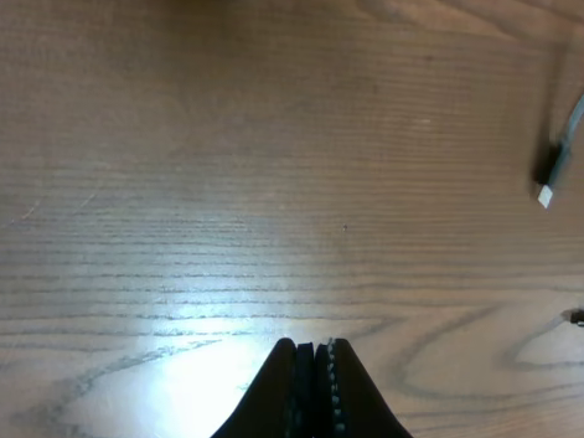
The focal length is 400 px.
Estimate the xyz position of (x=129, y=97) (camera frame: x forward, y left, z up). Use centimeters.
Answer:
(19.8, 7.8, 5.8)

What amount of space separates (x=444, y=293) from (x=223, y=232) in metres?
0.155

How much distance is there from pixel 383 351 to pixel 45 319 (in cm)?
19.9

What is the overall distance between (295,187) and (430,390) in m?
0.182

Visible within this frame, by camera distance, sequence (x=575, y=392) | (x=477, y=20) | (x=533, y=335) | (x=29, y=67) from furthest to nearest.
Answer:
(x=575, y=392) > (x=533, y=335) > (x=477, y=20) > (x=29, y=67)

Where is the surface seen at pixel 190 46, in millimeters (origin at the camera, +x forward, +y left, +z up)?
(199, 49, 84)

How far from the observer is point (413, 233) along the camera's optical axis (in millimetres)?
253

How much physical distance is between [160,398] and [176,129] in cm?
15.2

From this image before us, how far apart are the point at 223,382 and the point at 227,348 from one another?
0.074 feet

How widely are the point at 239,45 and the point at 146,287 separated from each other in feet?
0.442

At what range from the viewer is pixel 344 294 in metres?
0.250

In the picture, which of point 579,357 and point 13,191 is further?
point 579,357

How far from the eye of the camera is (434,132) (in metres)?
0.243

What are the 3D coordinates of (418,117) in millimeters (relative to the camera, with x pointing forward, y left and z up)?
(238, -76, 61)

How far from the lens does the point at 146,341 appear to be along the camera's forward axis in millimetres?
225

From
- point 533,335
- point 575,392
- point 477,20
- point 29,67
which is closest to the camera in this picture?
point 29,67

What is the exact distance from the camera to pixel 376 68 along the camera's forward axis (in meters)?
0.225

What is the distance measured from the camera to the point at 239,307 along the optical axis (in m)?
0.234

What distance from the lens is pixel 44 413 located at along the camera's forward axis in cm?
21.9

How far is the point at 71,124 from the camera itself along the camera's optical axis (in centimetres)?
19.4

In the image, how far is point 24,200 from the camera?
0.196 m

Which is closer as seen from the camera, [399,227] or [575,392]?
[399,227]

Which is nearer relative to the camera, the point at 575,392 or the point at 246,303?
the point at 246,303
